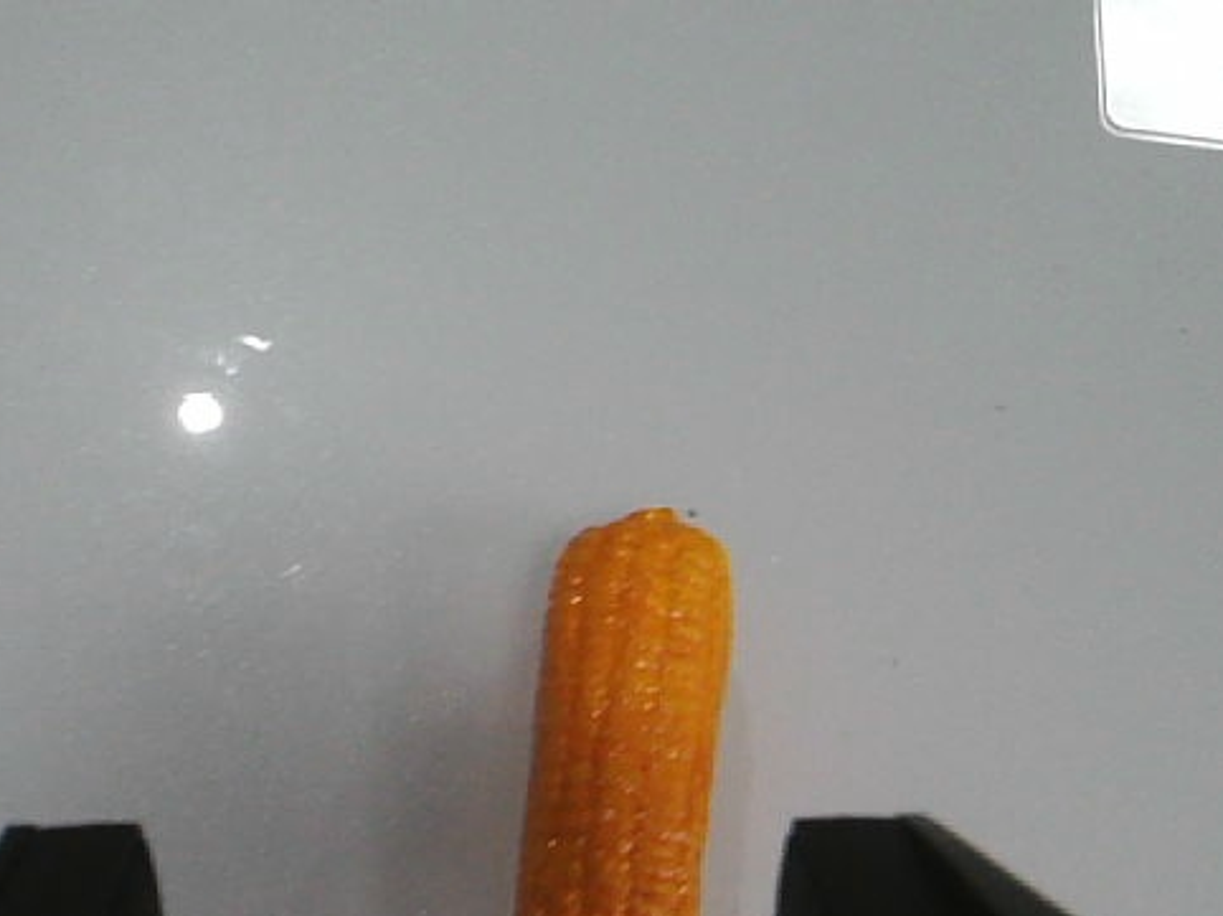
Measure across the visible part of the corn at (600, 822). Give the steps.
Real size ≈ 3.8 cm
Edge pixels: (528, 814), (704, 834)
Apparent size = √((704 − 528)² + (834 − 814)²) = 177 px
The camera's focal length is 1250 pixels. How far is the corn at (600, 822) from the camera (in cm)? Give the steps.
Distance = focal length × real size ÷ apparent size = 1250 × 3.8 ÷ 177 = 26.8 cm
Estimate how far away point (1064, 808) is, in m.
0.310
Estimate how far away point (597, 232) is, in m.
0.376
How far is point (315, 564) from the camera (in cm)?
33.3
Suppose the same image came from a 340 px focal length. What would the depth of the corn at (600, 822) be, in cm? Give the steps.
Distance = focal length × real size ÷ apparent size = 340 × 3.8 ÷ 177 = 7.3 cm
